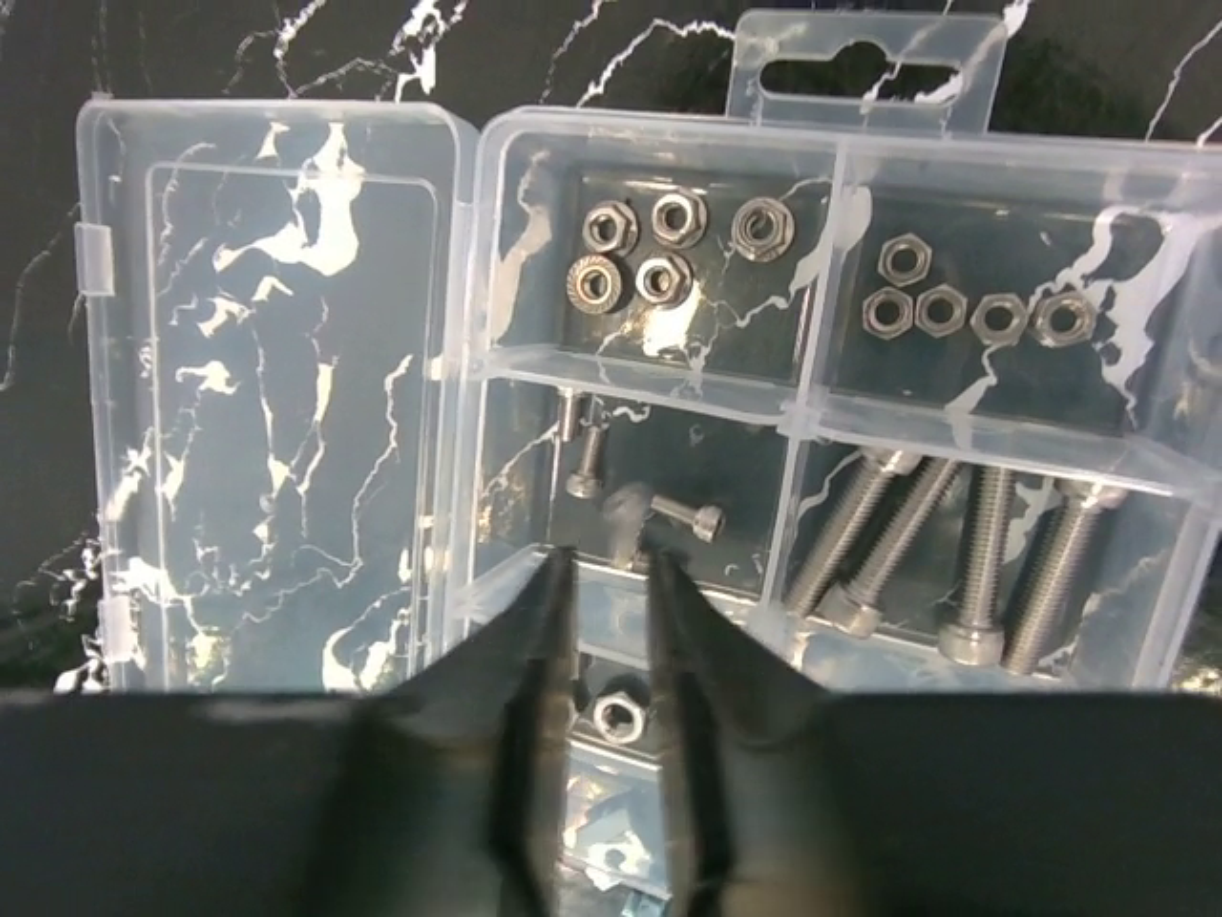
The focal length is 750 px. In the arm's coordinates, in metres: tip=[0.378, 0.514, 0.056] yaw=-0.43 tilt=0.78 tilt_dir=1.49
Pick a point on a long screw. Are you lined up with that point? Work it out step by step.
Long screw: at (1058, 558)
Going straight down, the gripper lands at: (658, 526)
Offset right in the picture ~ 0.086 m
Offset up in the picture ~ 0.000 m
Picture right, in the arm's axes = (cos(yaw), sin(yaw)) = (cos(-0.43), sin(-0.43)) = (0.909, -0.417)
Picture up, in the arm's axes = (-sin(yaw), cos(yaw)) = (0.417, 0.909)
Move = offset right * picture right + offset up * picture up = 0.086 * (0.909, -0.417) + 0.000 * (0.417, 0.909) = (0.078, -0.036) m
Target = tip + move = (0.378, 0.514) + (0.078, -0.036) = (0.456, 0.478) m
Distance to move = sqrt(0.078**2 + (-0.036)**2) = 0.086 m
Lined up (within 0.02 m)? 0.086 >= 0.02, so no
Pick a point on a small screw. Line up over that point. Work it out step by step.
Small screw: at (707, 520)
Going straight down, the gripper lands at: (658, 526)
Offset right in the picture ~ 0.014 m
Offset up in the picture ~ 0.003 m
Picture right, in the arm's axes = (cos(yaw), sin(yaw)) = (cos(-0.43), sin(-0.43)) = (0.909, -0.417)
Picture up, in the arm's axes = (-sin(yaw), cos(yaw)) = (0.417, 0.909)
Move = offset right * picture right + offset up * picture up = 0.014 * (0.909, -0.417) + 0.003 * (0.417, 0.909) = (0.014, -0.003) m
Target = tip + move = (0.378, 0.514) + (0.014, -0.003) = (0.392, 0.511) m
Distance to move = sqrt(0.014**2 + (-0.003)**2) = 0.014 m
Already lined up (within 0.02 m)? 0.014 < 0.02, so yes
